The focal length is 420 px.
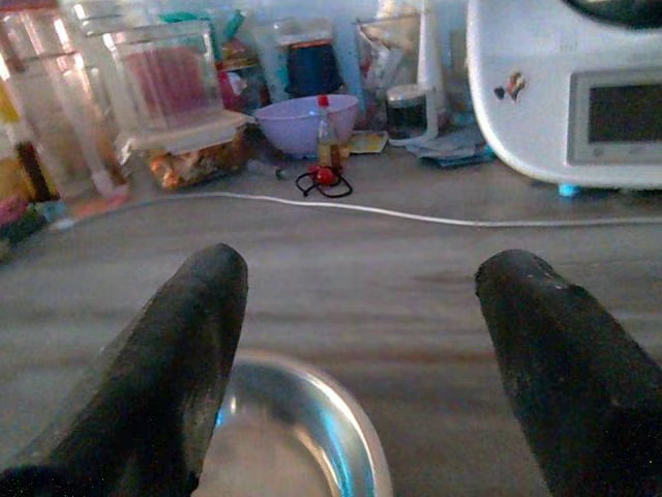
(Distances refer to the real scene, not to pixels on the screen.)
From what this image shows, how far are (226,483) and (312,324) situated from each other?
3.99 inches

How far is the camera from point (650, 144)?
0.32 meters

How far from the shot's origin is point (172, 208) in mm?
461

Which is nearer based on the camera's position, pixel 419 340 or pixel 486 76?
pixel 419 340

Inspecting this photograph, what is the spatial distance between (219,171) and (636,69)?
42.5cm

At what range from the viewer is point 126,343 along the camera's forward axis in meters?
0.06

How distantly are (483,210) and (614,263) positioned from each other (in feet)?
0.36

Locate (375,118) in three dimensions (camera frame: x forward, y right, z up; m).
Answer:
(0.585, 0.064, 0.171)

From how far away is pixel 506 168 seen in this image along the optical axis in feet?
1.41

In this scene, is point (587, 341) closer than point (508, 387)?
Yes

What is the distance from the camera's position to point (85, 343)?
0.27 meters

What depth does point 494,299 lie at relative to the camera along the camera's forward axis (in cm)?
9.3

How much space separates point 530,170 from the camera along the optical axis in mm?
348

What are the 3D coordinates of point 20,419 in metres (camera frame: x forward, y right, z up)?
(0.217, -0.160, -0.092)

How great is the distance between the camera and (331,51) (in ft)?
2.01

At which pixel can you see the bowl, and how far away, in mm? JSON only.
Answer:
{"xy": [300, 435], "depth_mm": 180}

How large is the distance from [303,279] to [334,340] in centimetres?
7.1
